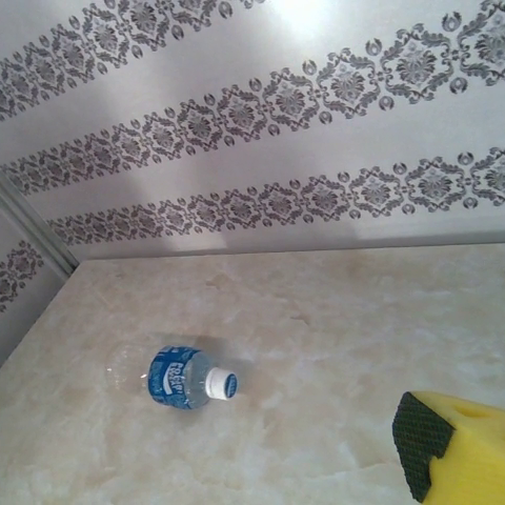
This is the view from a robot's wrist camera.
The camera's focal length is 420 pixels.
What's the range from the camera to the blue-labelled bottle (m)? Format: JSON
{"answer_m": 0.433}
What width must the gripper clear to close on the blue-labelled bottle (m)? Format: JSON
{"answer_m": 0.063}
